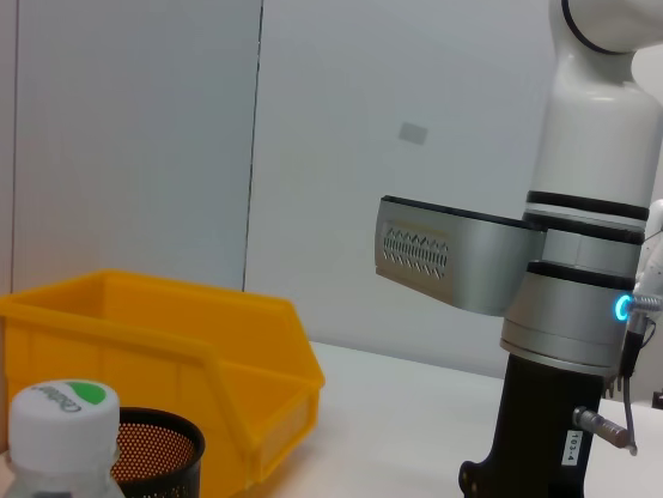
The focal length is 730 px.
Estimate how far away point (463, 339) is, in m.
0.835
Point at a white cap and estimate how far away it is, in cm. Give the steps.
Pixel: (62, 420)
Endpoints: (8, 426), (117, 426)
Span in the image = 117 - 8 = 109 px
Physical span ≈ 3.1 cm
Depth = focal length · physical span / span in the image = 730 · 3.1 / 109 = 20.8 cm
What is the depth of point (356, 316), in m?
0.877
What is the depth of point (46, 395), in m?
0.219
